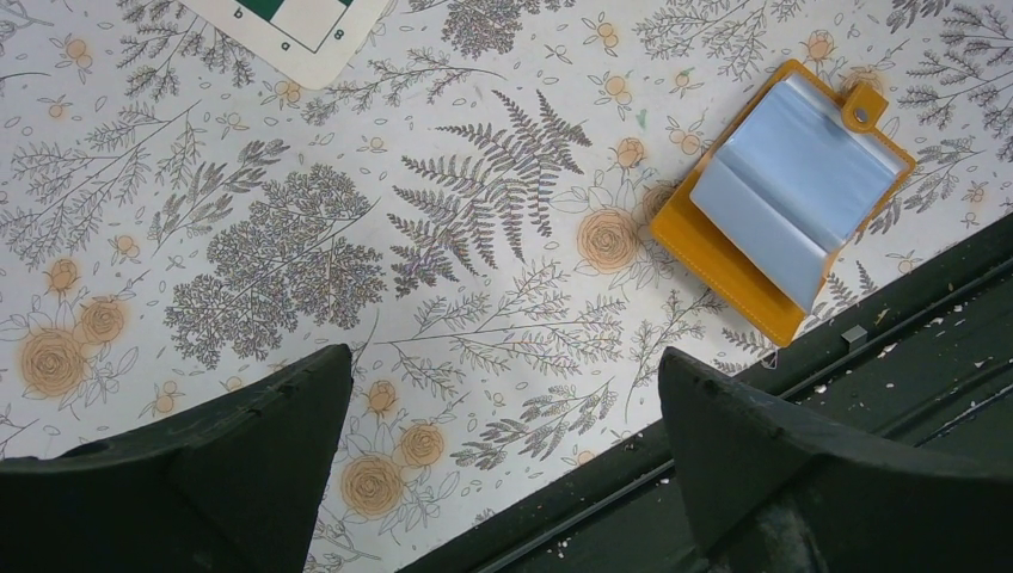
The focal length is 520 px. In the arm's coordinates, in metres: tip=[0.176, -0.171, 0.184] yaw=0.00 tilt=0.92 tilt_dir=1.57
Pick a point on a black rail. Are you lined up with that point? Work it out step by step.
Black rail: at (837, 395)
Spot straight below the gripper: (505, 335)
Error right in the picture ~ 0.208 m
Error up in the picture ~ -0.037 m
Picture right, in the arm's axes = (cos(yaw), sin(yaw)) = (cos(0.00), sin(0.00)) = (1.000, 0.000)
Picture up, in the arm's axes = (-sin(yaw), cos(yaw)) = (0.000, 1.000)
Move = error right * picture right + error up * picture up = 0.208 * (1.000, 0.000) + (-0.037) * (0.000, 1.000) = (0.208, -0.037) m
New position = tip + move = (0.176, -0.171) + (0.208, -0.037) = (0.384, -0.208) m
Length of the move = sqrt(0.208**2 + (-0.037)**2) = 0.211 m
Lined up (within 0.02 m)? 0.211 >= 0.02, so no
